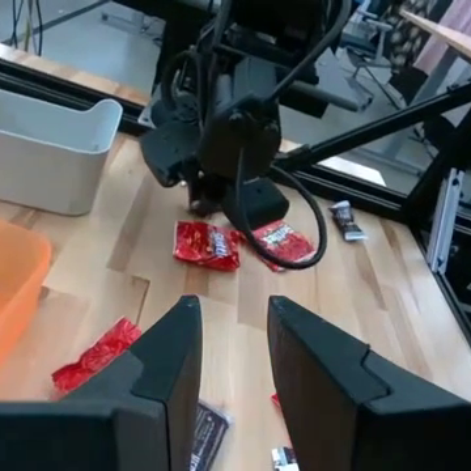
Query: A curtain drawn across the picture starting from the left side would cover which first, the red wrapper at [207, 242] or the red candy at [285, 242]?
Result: the red wrapper
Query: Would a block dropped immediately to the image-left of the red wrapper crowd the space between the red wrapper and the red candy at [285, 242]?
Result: no
